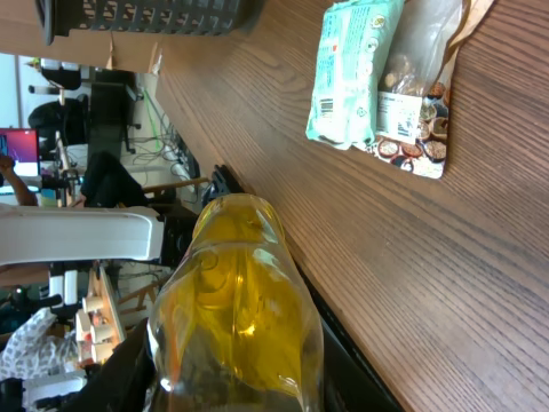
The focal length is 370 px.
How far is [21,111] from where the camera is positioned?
4.242 metres

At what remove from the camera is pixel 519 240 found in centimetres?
29.0

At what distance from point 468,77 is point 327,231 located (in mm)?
218

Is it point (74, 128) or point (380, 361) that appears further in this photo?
point (74, 128)

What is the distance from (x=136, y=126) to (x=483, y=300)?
483.2 cm

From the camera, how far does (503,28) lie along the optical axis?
290 millimetres

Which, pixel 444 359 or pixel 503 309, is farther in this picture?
pixel 444 359

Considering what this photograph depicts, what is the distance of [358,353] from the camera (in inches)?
16.63

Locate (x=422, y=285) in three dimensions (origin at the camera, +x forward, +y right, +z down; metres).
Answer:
(0.357, 0.137, 0.074)

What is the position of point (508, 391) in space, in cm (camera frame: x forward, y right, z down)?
(30.2, 18.1, 14.4)

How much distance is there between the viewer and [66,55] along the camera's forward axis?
2.671 ft

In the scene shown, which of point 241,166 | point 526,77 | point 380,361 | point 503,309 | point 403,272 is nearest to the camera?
point 526,77

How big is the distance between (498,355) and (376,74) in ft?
0.813

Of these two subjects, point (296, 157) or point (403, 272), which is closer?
point (403, 272)

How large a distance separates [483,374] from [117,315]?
5.562 feet

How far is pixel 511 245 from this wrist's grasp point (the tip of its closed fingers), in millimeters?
274

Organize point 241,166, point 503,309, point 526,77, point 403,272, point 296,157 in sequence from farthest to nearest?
point 241,166, point 296,157, point 403,272, point 503,309, point 526,77

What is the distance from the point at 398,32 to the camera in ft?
1.099

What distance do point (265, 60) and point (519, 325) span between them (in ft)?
1.435

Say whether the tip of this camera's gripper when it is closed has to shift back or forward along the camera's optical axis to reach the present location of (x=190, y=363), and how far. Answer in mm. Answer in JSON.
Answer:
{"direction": "back", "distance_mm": 18}

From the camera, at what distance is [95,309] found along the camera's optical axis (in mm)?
1966

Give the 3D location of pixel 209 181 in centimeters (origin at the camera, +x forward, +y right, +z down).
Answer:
(71.4, -12.7, -4.8)

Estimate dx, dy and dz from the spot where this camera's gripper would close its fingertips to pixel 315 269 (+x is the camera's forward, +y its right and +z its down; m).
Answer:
(0.383, 0.059, 0.046)

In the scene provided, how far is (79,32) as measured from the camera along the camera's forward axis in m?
0.806

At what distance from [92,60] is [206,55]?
348mm

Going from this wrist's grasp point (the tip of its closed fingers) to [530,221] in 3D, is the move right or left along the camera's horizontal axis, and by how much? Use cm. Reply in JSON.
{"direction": "right", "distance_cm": 19.4}

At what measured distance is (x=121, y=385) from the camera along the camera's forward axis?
6.7 centimetres
